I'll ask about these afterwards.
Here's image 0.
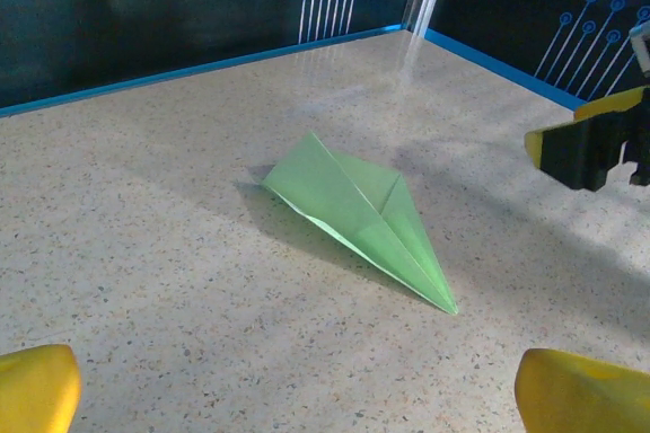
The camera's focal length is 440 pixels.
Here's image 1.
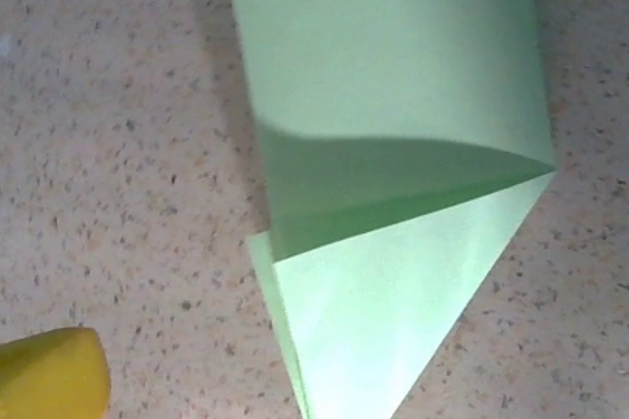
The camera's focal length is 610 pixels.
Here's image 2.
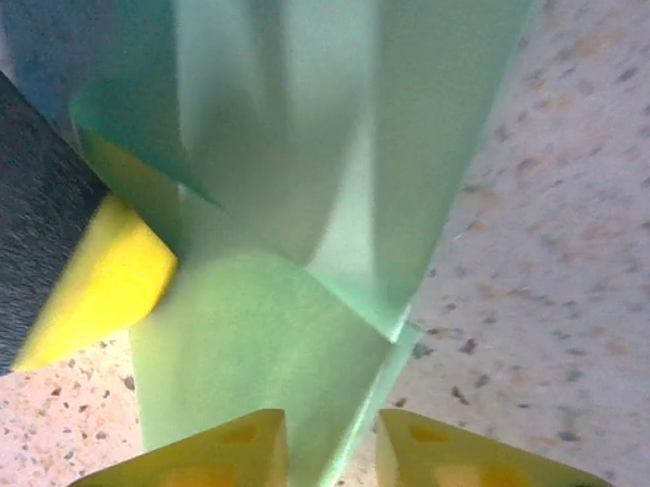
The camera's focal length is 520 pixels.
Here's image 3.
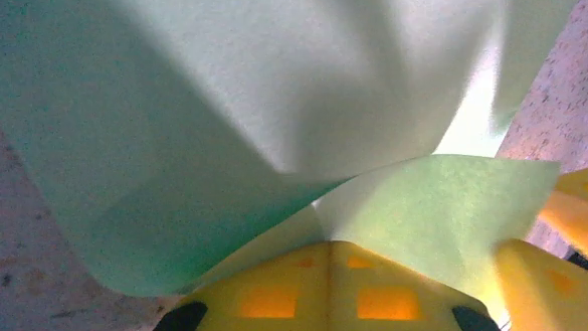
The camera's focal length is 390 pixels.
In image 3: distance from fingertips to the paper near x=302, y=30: 6cm
